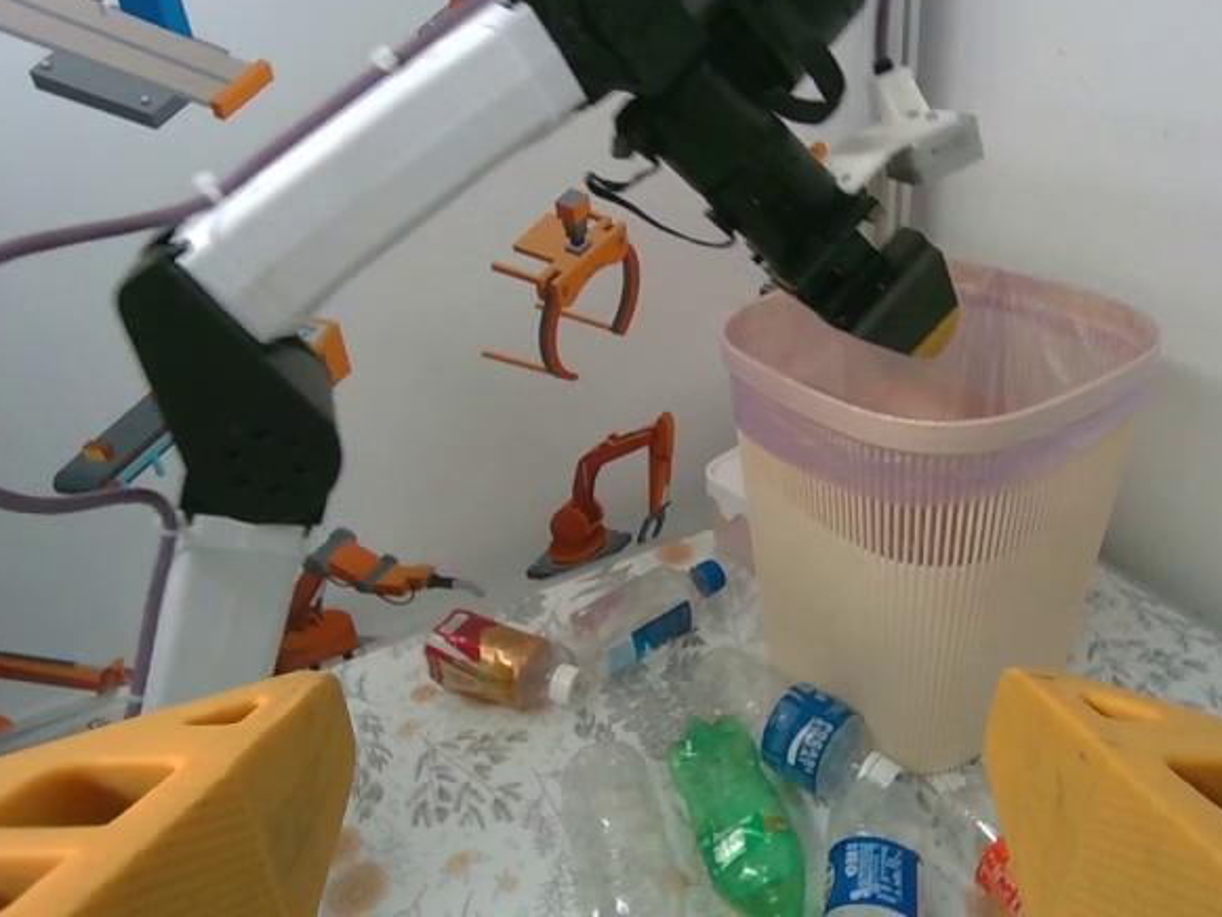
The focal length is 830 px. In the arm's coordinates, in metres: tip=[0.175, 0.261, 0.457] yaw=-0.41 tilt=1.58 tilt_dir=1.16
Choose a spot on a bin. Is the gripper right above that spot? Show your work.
Bin: at (930, 497)
Where the gripper would land: below the image
Offset right in the image: about 0.138 m
Offset up in the image: about 0.328 m
Image right, in the arm's axes = (cos(yaw), sin(yaw)) = (cos(-0.41), sin(-0.41)) = (0.917, -0.399)
Image up, in the arm's axes = (-sin(yaw), cos(yaw)) = (0.399, 0.917)
Move = offset right * image right + offset up * image up = 0.138 * (0.917, -0.399) + 0.328 * (0.399, 0.917) = (0.257, 0.246) m
New position = tip + move = (0.175, 0.261) + (0.257, 0.246) = (0.432, 0.507) m
Distance to move = sqrt(0.257^2 + 0.246^2) = 0.356 m
Lined up (within 0.02 m)? 0.356 >= 0.02, so no
